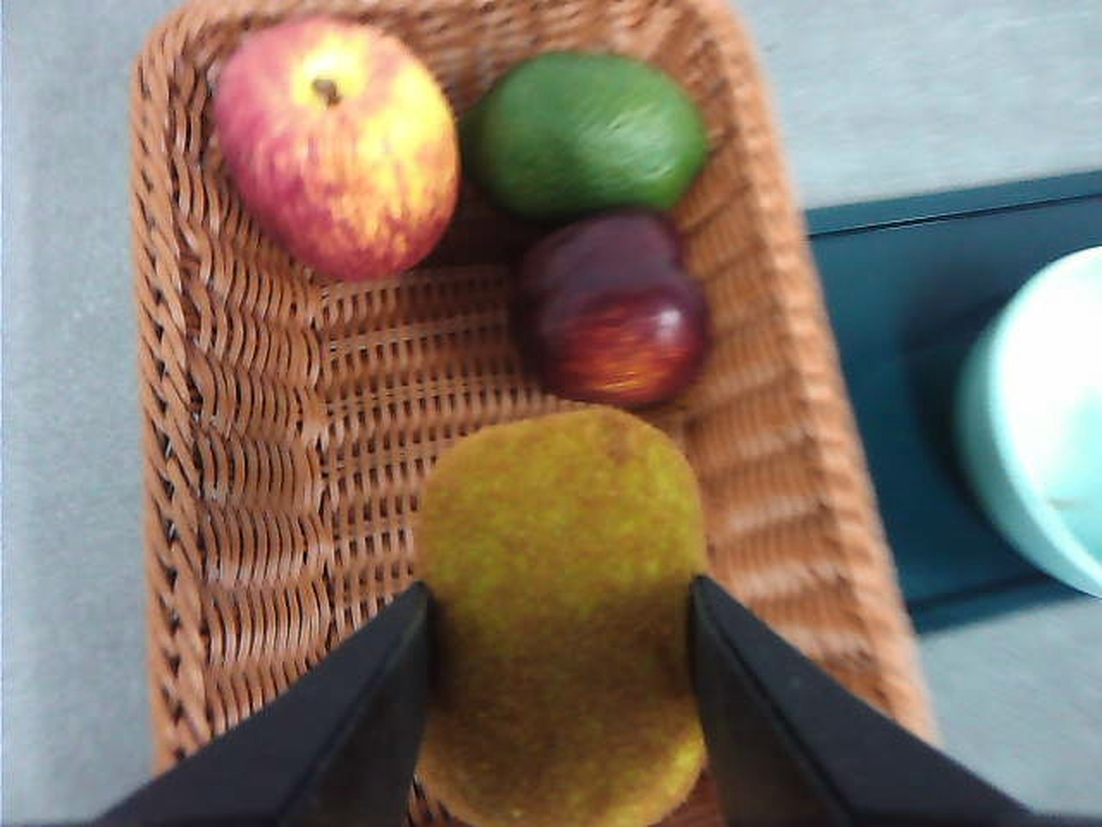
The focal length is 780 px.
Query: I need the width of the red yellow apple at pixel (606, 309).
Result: I'd say 2.3 inches.
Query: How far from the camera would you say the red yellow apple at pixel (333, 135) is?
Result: About 8.8 inches from the camera.
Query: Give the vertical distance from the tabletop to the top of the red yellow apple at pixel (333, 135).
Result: Its top is 3.1 inches up.
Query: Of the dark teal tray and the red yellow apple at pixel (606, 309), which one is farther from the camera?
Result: The dark teal tray is the farther one.
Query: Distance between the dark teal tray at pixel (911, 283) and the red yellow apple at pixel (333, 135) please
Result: I'd say 8.9 inches.
